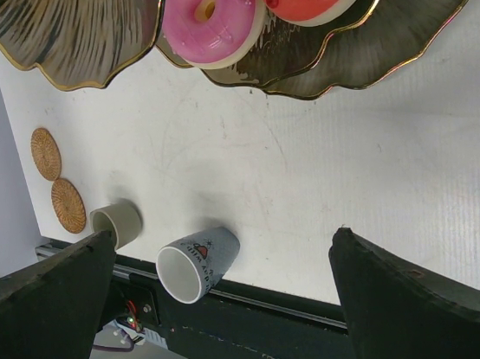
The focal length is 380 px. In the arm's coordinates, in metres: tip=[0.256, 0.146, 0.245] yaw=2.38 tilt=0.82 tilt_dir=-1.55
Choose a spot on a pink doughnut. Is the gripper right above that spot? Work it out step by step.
Pink doughnut: at (215, 9)
Where the gripper would land: (386, 142)
Offset right in the image: about -0.068 m
Offset up in the image: about 0.096 m
Image right, in the arm's axes = (cos(yaw), sin(yaw)) = (cos(2.38), sin(2.38)) = (-0.724, 0.690)
Image up, in the arm's axes = (-sin(yaw), cos(yaw)) = (-0.690, -0.724)
Move = offset right * image right + offset up * image up = -0.068 * (-0.724, 0.690) + 0.096 * (-0.690, -0.724) = (-0.017, -0.116) m
New position = tip + move = (0.256, 0.146) + (-0.017, -0.116) = (0.239, 0.030) m
Distance to move = sqrt((-0.017)^2 + (-0.116)^2) = 0.117 m
Lined up (within 0.02 m)? 0.117 >= 0.02, so no
